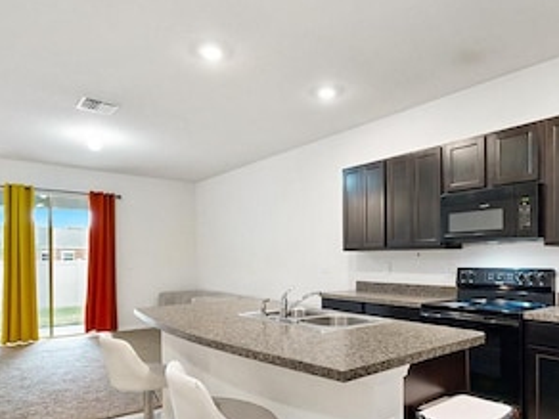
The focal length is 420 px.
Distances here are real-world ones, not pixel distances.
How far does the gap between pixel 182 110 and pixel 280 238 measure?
7.48 feet

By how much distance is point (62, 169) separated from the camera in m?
6.56

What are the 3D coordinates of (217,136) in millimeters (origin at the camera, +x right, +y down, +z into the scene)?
(-737, -844, 5083)

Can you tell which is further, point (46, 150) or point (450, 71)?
point (46, 150)

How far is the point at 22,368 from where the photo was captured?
15.1 ft

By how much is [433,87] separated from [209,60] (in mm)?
1884

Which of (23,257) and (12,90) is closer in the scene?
(12,90)

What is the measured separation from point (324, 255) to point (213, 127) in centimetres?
196

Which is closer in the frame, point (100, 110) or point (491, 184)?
point (491, 184)

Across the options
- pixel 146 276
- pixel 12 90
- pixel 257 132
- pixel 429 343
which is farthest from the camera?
pixel 146 276

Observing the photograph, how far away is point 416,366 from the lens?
1.70 metres

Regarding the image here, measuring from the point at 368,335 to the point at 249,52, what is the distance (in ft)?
7.12

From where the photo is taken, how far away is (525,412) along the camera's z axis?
258cm

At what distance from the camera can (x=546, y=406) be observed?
97.7 inches

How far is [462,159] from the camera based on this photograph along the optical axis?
339cm

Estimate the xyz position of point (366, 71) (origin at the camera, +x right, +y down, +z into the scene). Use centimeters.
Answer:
(68, -106, 335)

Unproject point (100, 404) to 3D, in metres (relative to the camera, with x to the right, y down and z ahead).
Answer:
(-1.54, 1.70, 3.49)

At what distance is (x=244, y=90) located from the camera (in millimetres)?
3734

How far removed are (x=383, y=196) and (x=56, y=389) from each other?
3651 millimetres

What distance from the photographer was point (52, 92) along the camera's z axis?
3777 mm

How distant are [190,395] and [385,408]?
2.41ft

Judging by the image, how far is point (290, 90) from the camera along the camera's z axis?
12.2 ft

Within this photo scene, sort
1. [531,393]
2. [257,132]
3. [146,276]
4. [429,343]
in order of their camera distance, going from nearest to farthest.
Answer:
[429,343] → [531,393] → [257,132] → [146,276]
